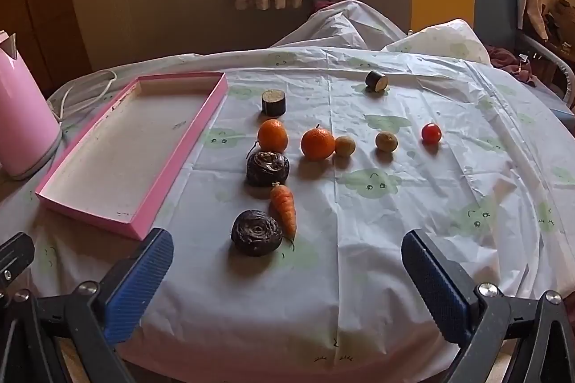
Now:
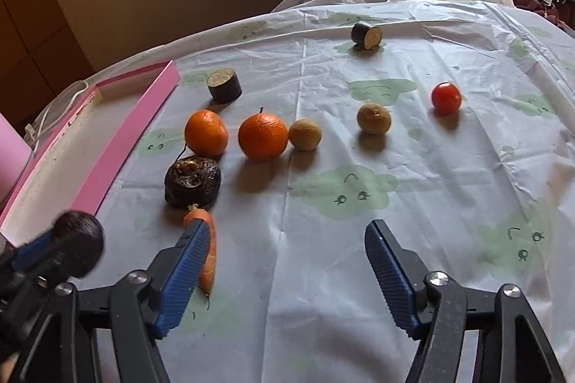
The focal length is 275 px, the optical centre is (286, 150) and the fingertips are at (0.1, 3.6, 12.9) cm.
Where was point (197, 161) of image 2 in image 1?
[275, 154]
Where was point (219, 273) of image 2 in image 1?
[298, 228]
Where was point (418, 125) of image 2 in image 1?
[413, 149]
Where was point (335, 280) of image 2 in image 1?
[374, 230]
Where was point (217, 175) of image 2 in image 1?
[288, 165]
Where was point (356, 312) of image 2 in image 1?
[389, 245]
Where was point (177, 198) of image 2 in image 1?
[259, 178]
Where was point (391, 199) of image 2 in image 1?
[399, 189]
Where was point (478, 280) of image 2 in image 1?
[451, 236]
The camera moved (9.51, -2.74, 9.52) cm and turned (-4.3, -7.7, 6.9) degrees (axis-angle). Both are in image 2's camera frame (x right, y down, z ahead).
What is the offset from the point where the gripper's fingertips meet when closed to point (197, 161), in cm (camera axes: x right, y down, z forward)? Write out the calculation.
Same point in image 1: (275, 154)
Lens distortion: small
With the camera's turn undone = (275, 154) rotated by (4.3, 7.7, -6.9) degrees = (311, 132)
Disparity in x = 311 − 197 = 114 px
Pixels from centre = 311 − 286 = 25 px
Depth = (focal length × move right − pixels from centre × move ahead) / disparity = (275 × 9.51 − 25 × 9.52) / 114 = (2615.25 − 238) / 114 = 2377.25 / 114 = 20.9 cm
Right of the camera ≈ -7.0 cm
Down from the camera ≈ 0.9 cm
From the fingertips = (right, down, depth) − fingertips = (-7.0, 0.9, 20.9) − (0.1, 3.6, 12.9) = (-7.1, -2.7, 8.0) cm
Between the fingers? no
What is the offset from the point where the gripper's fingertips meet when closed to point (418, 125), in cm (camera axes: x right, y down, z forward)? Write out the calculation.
Same point in image 1: (413, 149)
Lens distortion: too large to triangulate
Depth ≈ 21.1 cm
Right of the camera ≈ 11.1 cm
Down from the camera ≈ -2.1 cm
From the fingertips = (right, down, depth) − fingertips = (11.1, -2.1, 21.1) − (0.1, 3.6, 12.9) = (11.0, -5.7, 8.2) cm
Between the fingers? no
